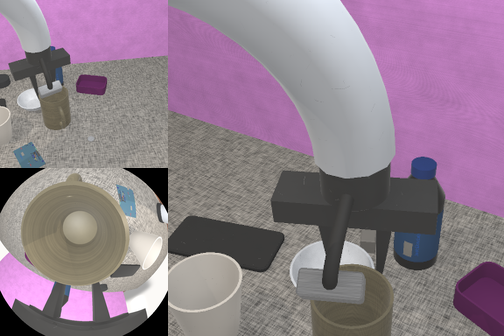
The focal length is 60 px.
**Compared with the phone located at [125, 270], is the cup located at [143, 247] farther from the camera? (yes/no)**
no

**how far away is the cup located at [143, 247] from the phone located at [125, 270]**
about 15.3 cm

**Is it the mug located at [75, 233] or the cap located at [103, 287] that's farther from the camera?**
the cap

